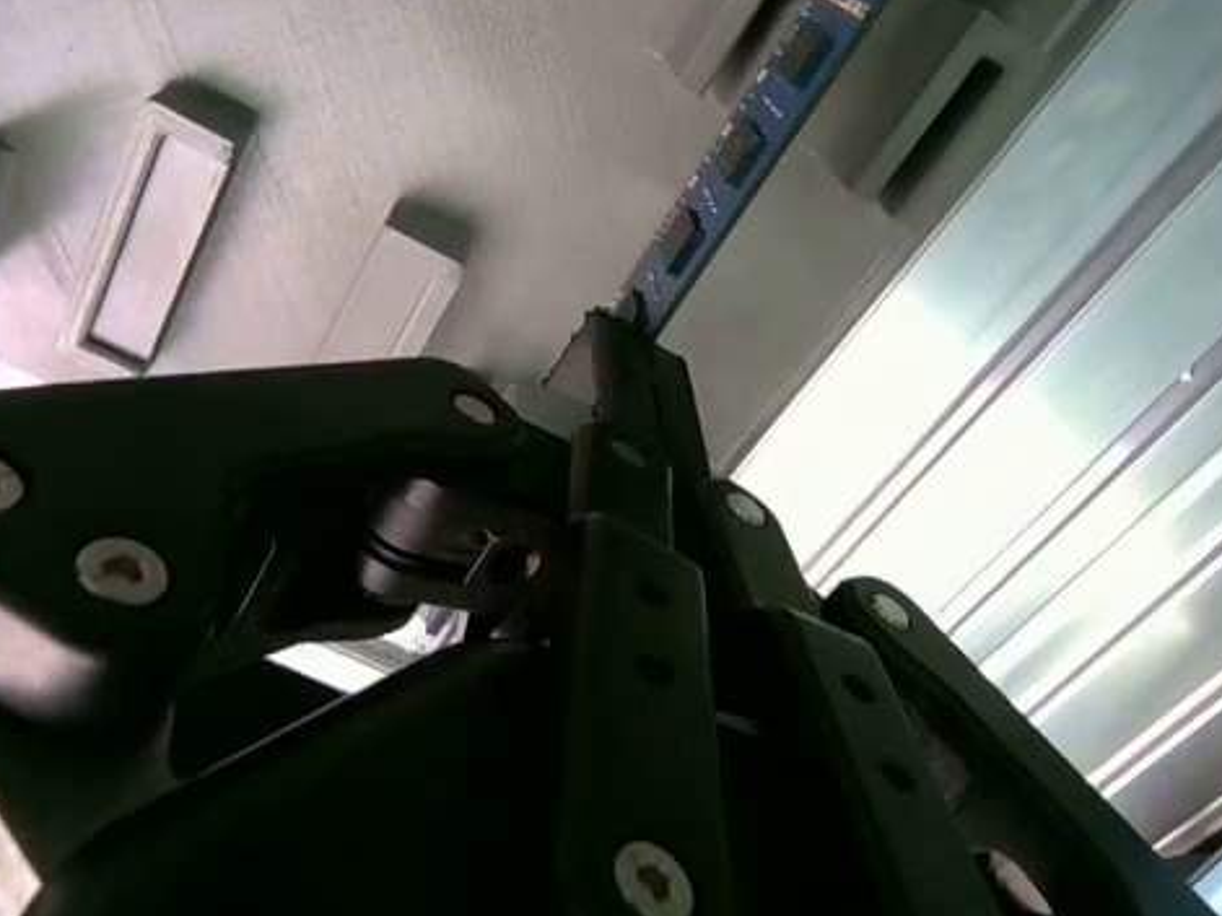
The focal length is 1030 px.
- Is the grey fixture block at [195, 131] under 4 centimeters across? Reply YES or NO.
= YES
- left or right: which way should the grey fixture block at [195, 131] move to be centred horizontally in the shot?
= right
